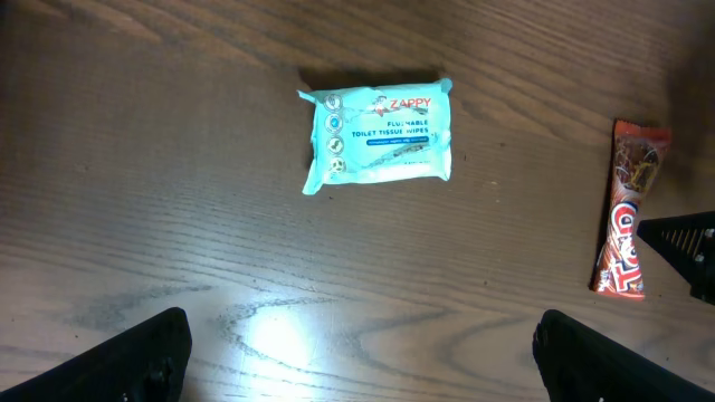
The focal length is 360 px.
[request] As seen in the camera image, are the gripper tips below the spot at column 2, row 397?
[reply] No.
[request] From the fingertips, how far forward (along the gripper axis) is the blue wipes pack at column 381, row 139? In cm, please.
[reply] The axial distance from the jaws to the blue wipes pack at column 381, row 139 is 19.7 centimetres.
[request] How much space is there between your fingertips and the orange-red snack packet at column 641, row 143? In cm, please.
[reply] The separation between the fingertips and the orange-red snack packet at column 641, row 143 measures 40.3 centimetres.
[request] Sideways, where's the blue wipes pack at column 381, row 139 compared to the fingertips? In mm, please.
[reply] The arm's lateral step to align the jaws with the blue wipes pack at column 381, row 139 is 17 millimetres right.
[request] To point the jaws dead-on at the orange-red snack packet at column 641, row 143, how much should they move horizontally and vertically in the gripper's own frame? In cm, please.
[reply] The alignment correction needed for the orange-red snack packet at column 641, row 143 in gripper coordinates is 28.5 centimetres right and 3.5 centimetres down.
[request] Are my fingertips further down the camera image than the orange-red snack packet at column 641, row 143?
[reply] Yes.
